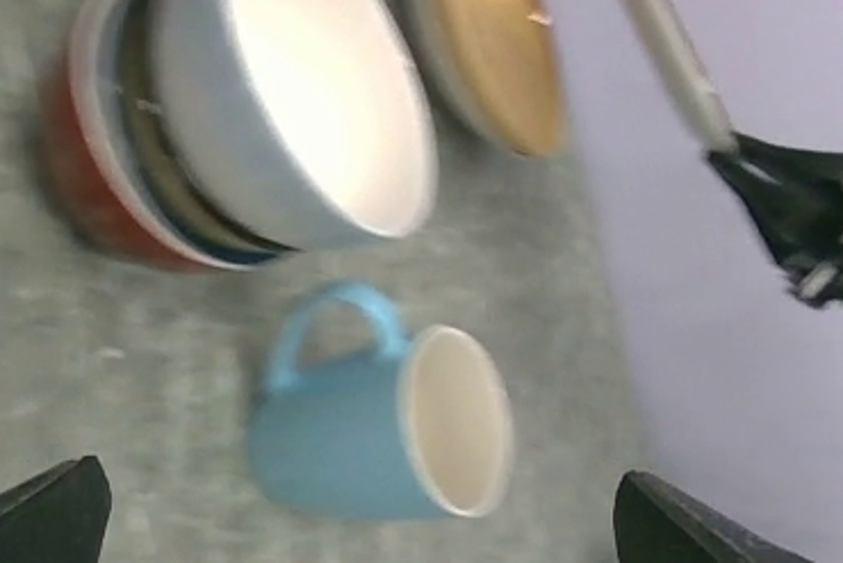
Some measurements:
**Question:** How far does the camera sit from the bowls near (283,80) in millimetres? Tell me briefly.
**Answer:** I'd estimate 328 millimetres.

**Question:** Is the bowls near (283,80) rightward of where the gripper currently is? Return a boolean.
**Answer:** False

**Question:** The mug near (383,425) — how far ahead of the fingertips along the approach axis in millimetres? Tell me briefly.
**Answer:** Something like 133 millimetres.

